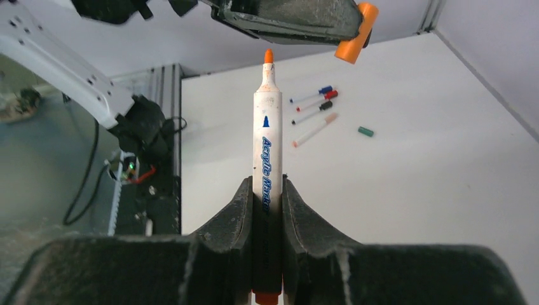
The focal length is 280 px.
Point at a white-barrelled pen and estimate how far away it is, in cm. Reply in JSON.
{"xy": [268, 95], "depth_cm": 11.6}
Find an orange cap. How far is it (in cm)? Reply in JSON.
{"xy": [349, 49], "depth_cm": 14.8}
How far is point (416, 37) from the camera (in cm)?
74.7
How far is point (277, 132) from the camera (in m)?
0.12
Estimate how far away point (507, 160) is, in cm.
51.3
